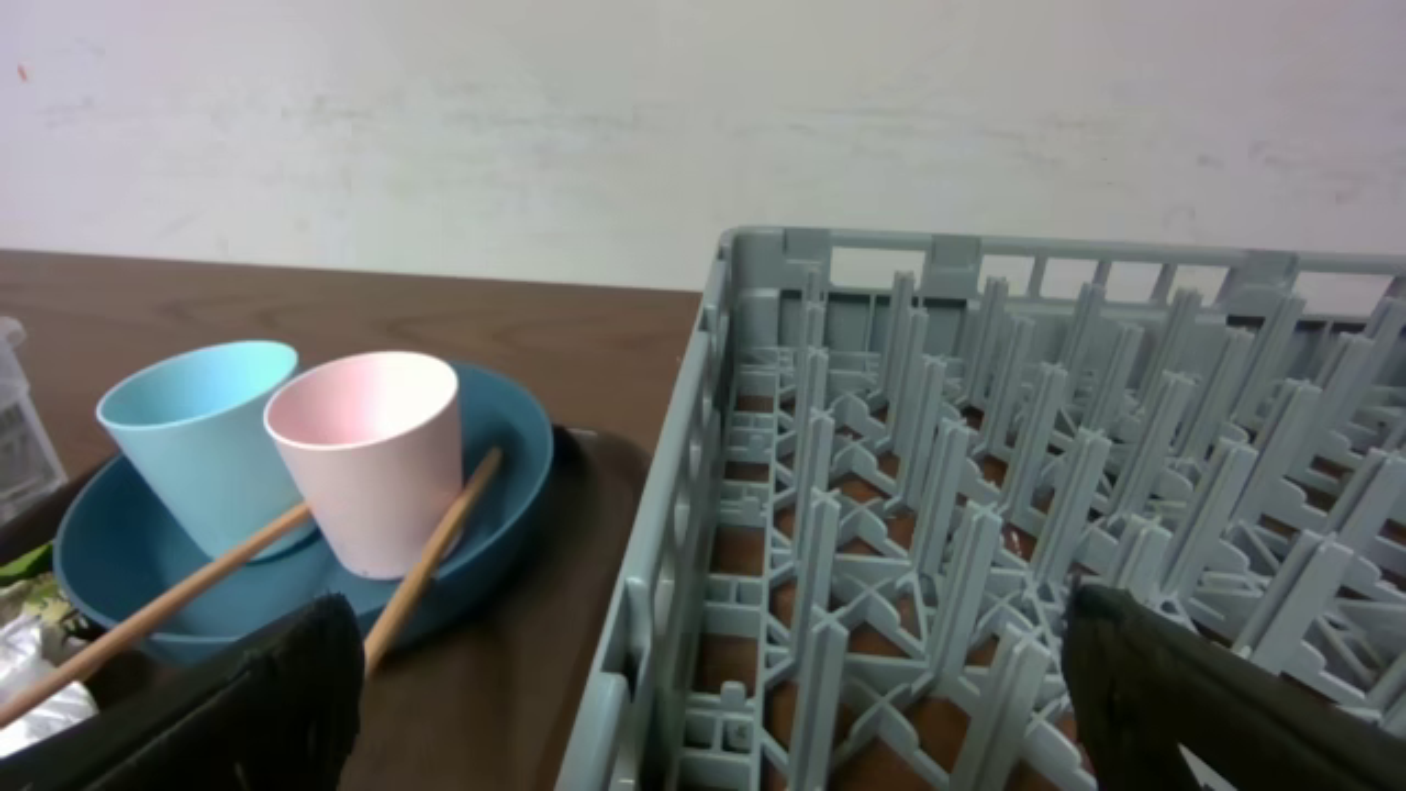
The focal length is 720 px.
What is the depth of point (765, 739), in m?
0.246
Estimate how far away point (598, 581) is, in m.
0.329
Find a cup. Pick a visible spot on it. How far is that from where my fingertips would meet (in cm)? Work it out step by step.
Where the fingertips would meet: pixel (694, 654), depth ≈ 9.5 cm
Cup: pixel (363, 416), depth ≈ 32.3 cm
Ahead = object depth - fingertip depth = 32.3 - 9.5 = 22.8 cm
Right of the fingertips ≈ -15.1 cm
Down from the fingertips ≈ -2.4 cm
Total distance = sqrt(ahead^2 + right^2 + down^2) = sqrt(22.8^2 + (-15.1)^2 + (-2.4)^2) = 27.5 cm
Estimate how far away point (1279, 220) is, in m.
0.536
